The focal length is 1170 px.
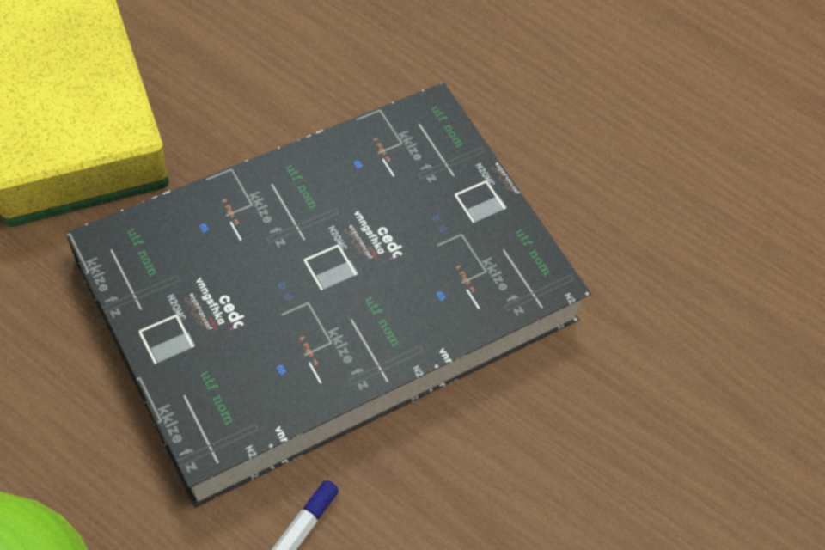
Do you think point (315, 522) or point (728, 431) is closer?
point (315, 522)

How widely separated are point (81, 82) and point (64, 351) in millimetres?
115

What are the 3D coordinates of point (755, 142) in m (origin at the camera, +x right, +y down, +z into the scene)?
(0.161, -0.062, 0.551)

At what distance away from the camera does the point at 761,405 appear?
48.5cm

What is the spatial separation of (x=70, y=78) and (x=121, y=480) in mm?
173

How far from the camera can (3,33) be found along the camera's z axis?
507mm

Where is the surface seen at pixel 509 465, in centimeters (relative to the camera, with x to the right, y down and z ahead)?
(3.8, 7.5, 46.3)

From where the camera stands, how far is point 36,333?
0.474 metres

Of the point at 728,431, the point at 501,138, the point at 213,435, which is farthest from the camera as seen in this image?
the point at 501,138

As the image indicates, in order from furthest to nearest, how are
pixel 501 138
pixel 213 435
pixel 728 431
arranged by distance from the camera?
pixel 501 138 > pixel 728 431 > pixel 213 435

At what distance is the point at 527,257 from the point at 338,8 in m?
0.173

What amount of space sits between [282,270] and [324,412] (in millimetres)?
63

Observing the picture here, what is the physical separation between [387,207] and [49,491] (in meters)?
0.174

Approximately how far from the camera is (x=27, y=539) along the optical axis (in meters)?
0.369

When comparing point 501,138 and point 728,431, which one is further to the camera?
point 501,138

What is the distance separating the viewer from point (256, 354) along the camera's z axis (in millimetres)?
451

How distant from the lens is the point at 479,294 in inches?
18.58

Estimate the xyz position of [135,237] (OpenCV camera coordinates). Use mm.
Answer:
(-112, -15, 472)

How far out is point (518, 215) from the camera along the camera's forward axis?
0.492 metres

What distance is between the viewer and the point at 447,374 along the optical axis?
47.2cm

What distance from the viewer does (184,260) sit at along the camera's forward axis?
18.45 inches

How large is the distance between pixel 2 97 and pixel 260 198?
117mm
